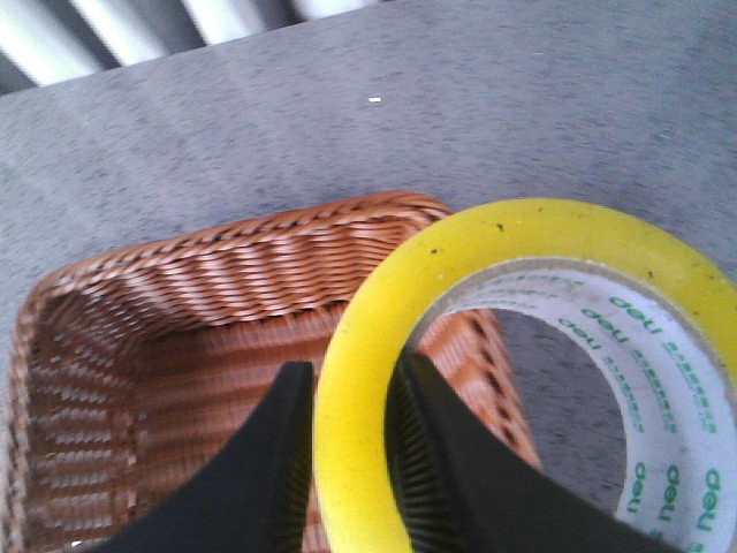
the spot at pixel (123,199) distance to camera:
16 inches
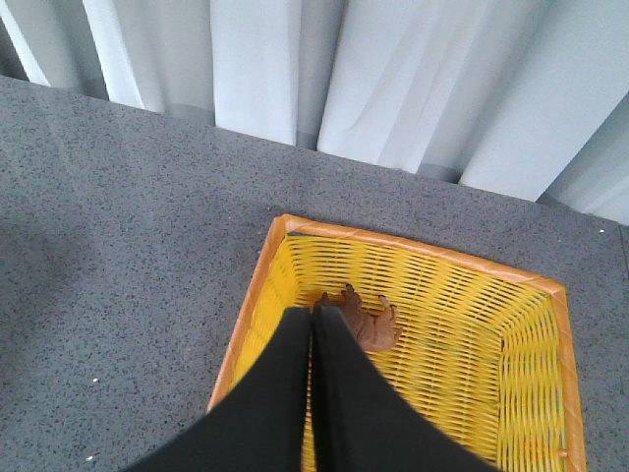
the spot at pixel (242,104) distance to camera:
22 inches
